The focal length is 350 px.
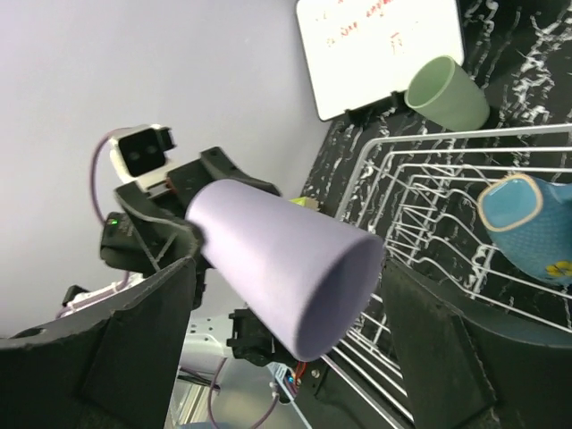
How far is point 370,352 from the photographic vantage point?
0.518m

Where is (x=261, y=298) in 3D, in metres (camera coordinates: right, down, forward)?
(-0.016, 0.045, 0.197)

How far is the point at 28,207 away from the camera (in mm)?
713

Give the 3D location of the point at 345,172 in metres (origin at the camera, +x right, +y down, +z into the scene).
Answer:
(0.123, -0.102, 0.769)

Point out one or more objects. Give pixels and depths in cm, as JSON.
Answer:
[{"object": "teal cup", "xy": [527, 228], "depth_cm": 28.1}]

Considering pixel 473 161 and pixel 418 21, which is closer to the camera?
pixel 473 161

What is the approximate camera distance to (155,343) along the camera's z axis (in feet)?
0.348

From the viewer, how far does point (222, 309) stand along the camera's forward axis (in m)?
0.928

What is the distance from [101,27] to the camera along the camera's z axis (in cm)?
70.6

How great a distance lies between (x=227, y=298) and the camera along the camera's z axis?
92.8 cm

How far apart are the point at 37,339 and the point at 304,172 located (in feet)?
2.950

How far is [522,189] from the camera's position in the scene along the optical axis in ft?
0.957

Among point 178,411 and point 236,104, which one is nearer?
point 236,104

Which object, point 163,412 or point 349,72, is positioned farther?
point 349,72

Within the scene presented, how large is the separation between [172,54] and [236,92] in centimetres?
16.1

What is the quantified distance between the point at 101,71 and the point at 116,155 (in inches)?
20.28

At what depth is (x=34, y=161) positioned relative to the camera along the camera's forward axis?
0.703 meters

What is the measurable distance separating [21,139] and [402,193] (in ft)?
2.430
